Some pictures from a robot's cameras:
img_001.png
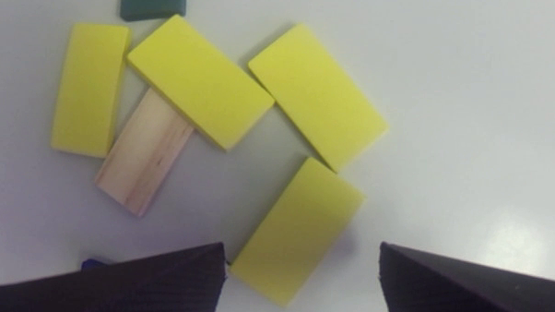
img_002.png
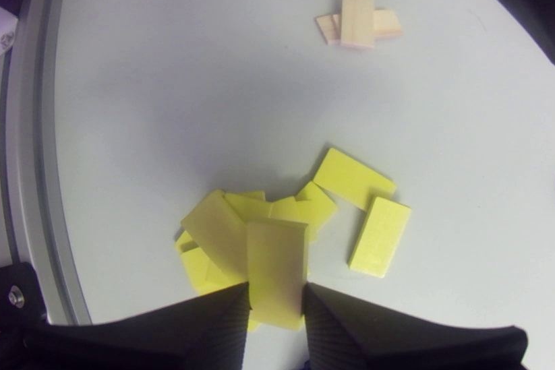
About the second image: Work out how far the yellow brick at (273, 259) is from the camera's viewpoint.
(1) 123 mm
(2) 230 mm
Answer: 1
